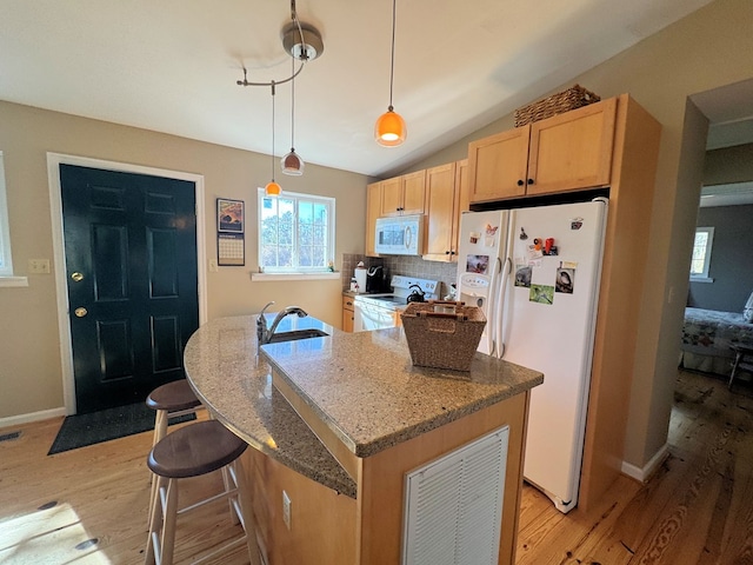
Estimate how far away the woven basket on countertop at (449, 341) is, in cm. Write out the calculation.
Edge pixels: (402, 324), (486, 324)
Real size: about 27.9 cm
Size in pixels = 486 - 402 = 84 px
Focal length: about 310 px
Depth = focal length * real size / size in pixels = 310 * 27.9 / 84 = 103.0 cm
